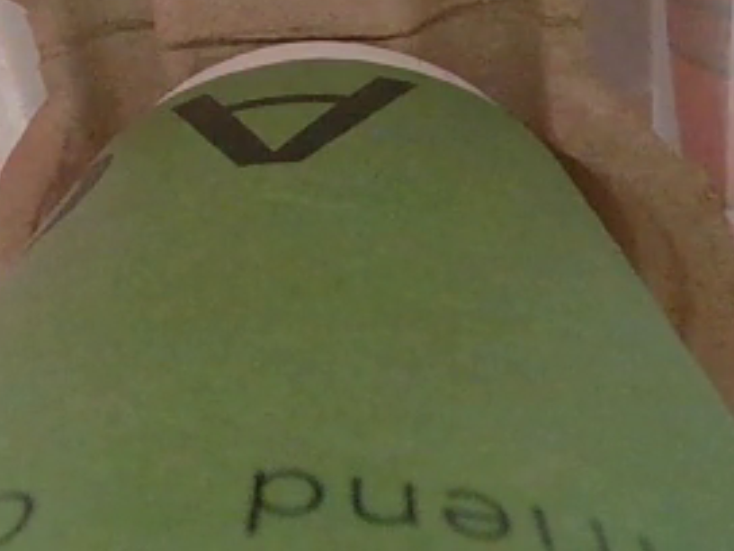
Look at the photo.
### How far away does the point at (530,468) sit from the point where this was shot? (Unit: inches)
2.5

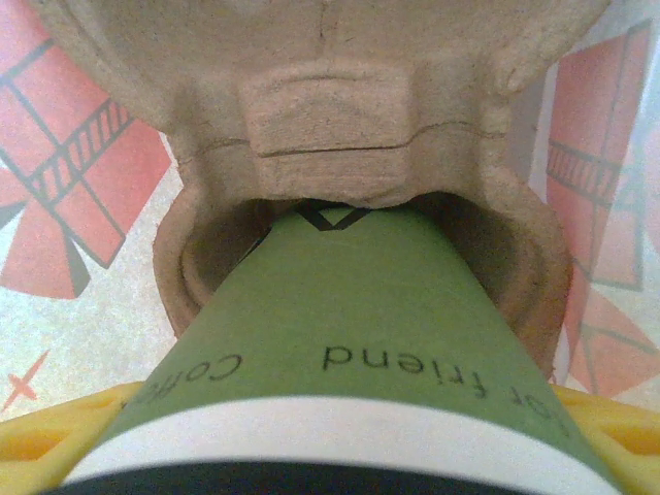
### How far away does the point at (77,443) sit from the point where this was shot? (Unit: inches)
2.5

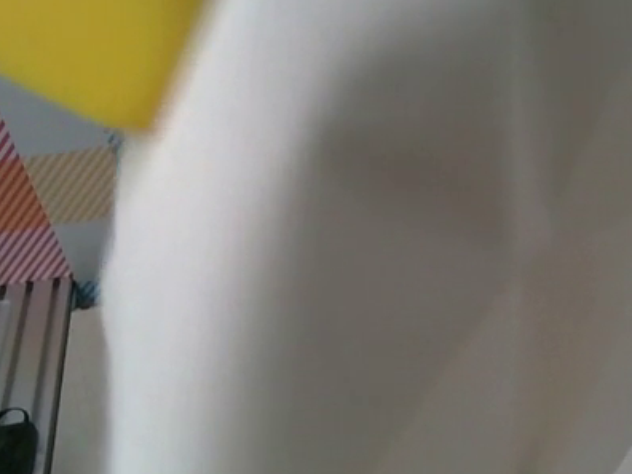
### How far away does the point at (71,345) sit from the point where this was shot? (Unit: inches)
27.1

